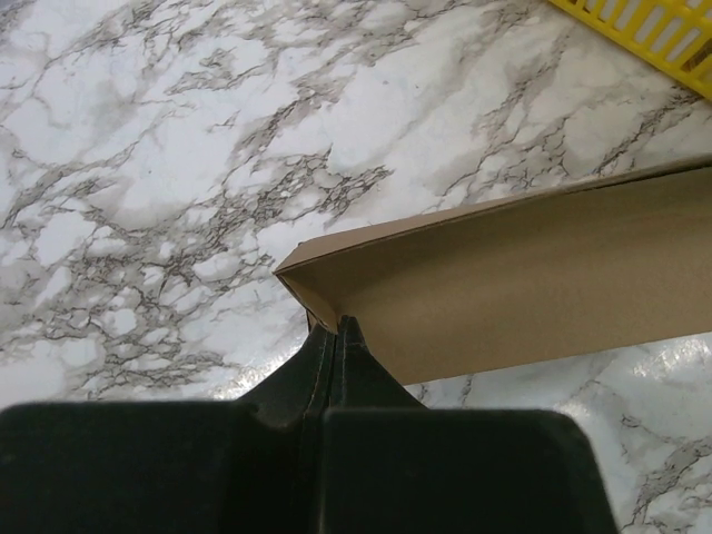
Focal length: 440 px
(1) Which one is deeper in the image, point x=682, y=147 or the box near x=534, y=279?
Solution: point x=682, y=147
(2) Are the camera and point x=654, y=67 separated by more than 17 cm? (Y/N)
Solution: Y
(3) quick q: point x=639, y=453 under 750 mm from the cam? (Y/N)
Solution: Y
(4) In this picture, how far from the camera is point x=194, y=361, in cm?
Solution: roughly 35.2 cm
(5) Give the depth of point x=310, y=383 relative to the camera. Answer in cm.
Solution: roughly 8.8 cm
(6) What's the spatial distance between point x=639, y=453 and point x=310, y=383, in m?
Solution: roughly 0.328 m
